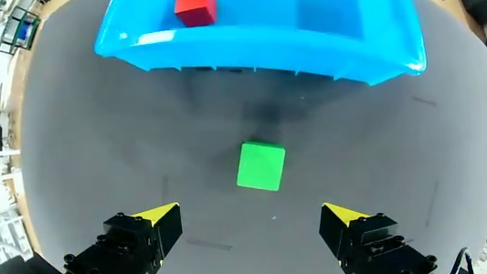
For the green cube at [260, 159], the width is 29 millimetres.
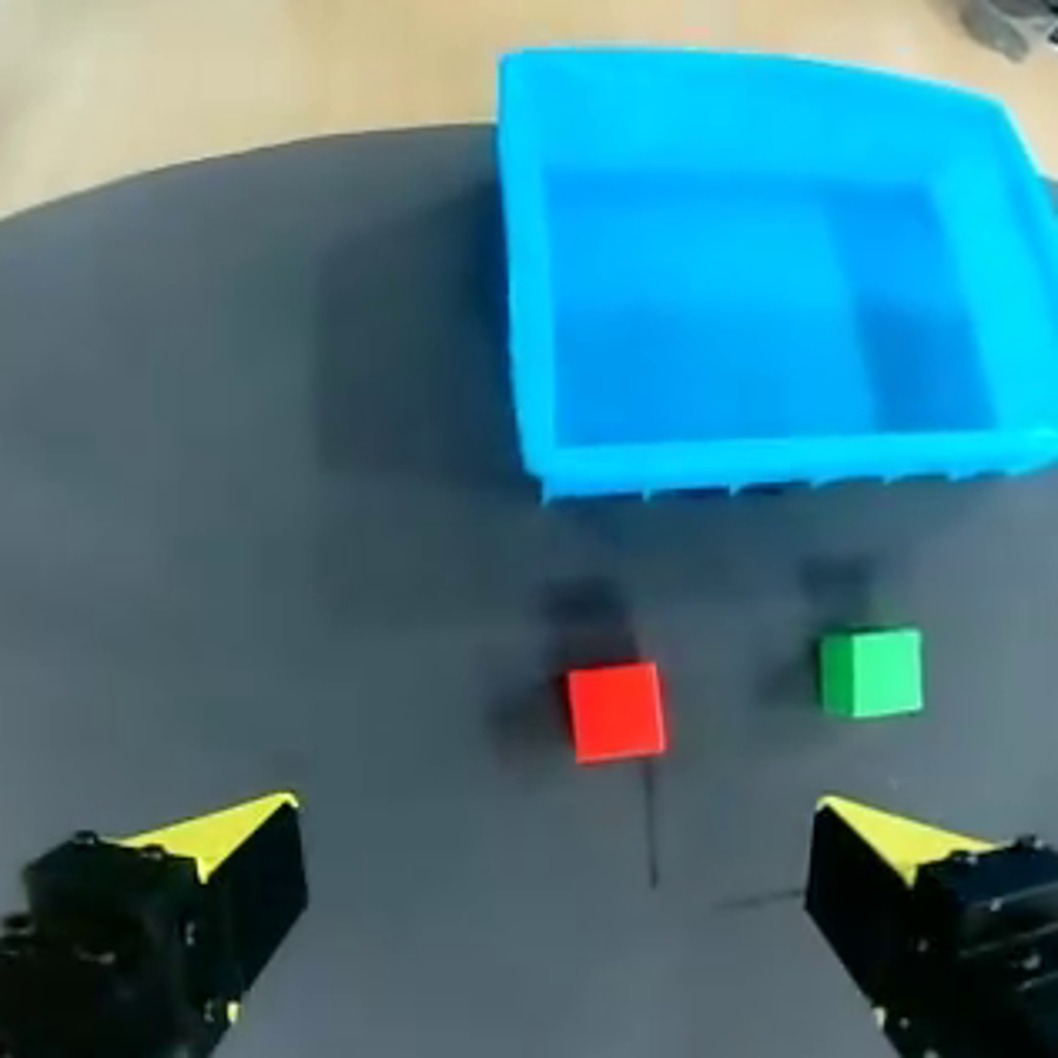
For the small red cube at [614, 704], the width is 29 millimetres.
